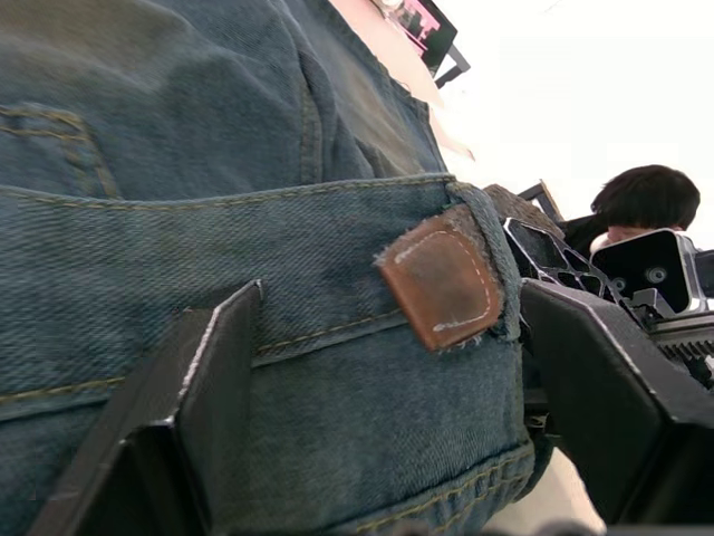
Q: The surface at (32, 221) from the surface at (23, 21), distance? Measure in mm. Number only.
A: 66
Q: What's the depth of the surface at (600, 351) in this frame? Measure in mm. Number only.
A: 68
Q: need distance the surface at (600, 351) to the surface at (180, 346)
Measure in mm. Number only.
A: 66
Q: What's the distance from my viewpoint to the surface at (128, 316)? Measure in mm. Number only.
A: 86
